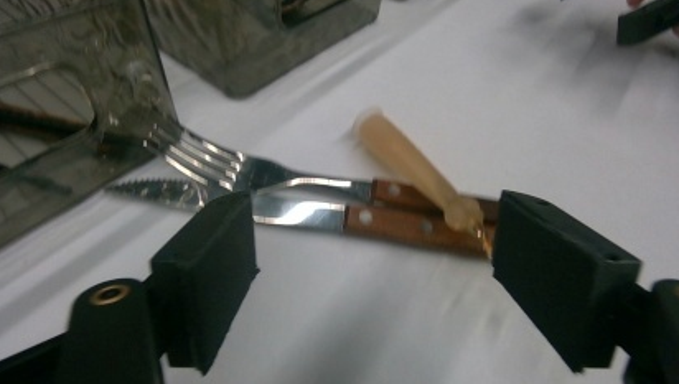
1. Work out whether the spot at (394,70) or the knife at (323,216) is the more distant one.
The spot at (394,70).
2. Farther one, the spot at (297,134) or the spot at (528,289)?
The spot at (297,134).
3. Farther one, the spot at (309,33) or the spot at (351,33)?
The spot at (351,33).
4. How far do you reckon the knife at (323,216) is from the spot at (351,33) in cm?
16.5cm.
5. From the camera, how far is the spot at (233,65) in cm?
19.4cm.
6. How far do you reckon the spot at (309,33) is from the spot at (557,226) in cm?
19.2cm.
7. Distance of the spot at (557,226) from the lens in cm?
7.6cm.
8. Compute the norm of the vector from the spot at (394,70) to the spot at (233,65). Use cm.
11.0cm.
